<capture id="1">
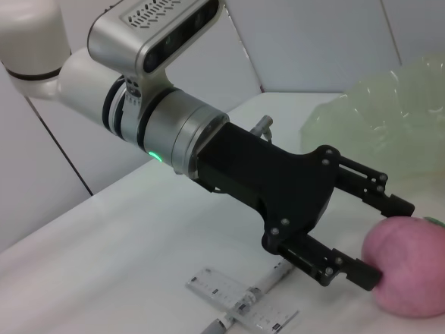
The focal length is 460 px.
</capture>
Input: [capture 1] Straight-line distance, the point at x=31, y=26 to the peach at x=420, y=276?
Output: 315 mm
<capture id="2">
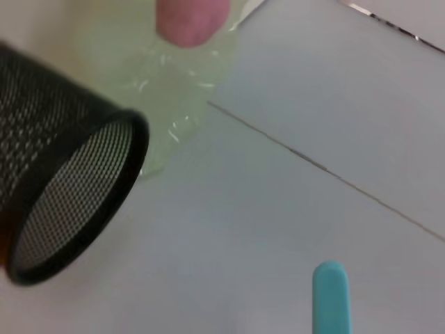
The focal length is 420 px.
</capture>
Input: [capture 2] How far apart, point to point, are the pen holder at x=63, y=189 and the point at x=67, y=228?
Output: 19 mm
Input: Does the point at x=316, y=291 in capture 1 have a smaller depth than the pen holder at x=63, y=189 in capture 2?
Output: No
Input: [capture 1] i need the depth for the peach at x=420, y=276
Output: 274 mm
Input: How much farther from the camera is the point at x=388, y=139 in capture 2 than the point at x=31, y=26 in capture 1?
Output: 186 mm
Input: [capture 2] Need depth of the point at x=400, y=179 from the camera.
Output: 488 mm
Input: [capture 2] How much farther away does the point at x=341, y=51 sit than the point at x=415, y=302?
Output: 243 mm
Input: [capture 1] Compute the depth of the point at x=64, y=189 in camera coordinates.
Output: 849 mm
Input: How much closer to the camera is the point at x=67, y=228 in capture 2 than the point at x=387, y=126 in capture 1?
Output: 340 mm
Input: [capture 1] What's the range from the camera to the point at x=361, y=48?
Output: 651 mm
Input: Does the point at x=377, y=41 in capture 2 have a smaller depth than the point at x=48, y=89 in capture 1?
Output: No
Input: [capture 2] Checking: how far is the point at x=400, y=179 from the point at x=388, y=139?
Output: 64 mm
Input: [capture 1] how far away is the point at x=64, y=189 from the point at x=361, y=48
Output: 562 mm
